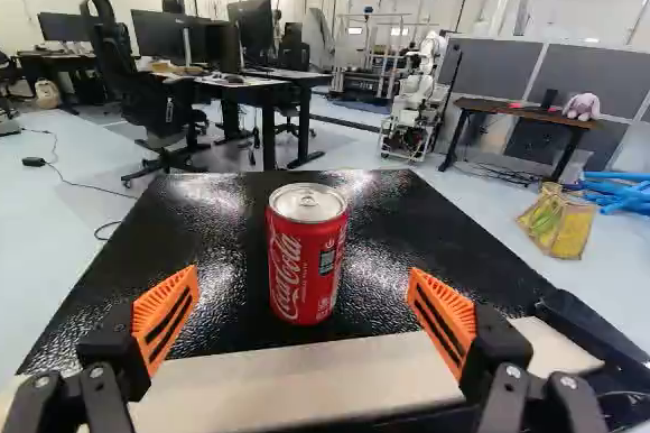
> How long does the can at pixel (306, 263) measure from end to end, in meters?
0.114 meters
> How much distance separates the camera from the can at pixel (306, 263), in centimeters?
18.5 centimeters
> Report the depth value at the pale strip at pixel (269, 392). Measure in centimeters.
18.1 centimeters
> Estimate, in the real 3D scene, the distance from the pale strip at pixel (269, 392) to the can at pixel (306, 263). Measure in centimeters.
9.1 centimeters
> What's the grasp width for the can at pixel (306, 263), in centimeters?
5.6 centimeters
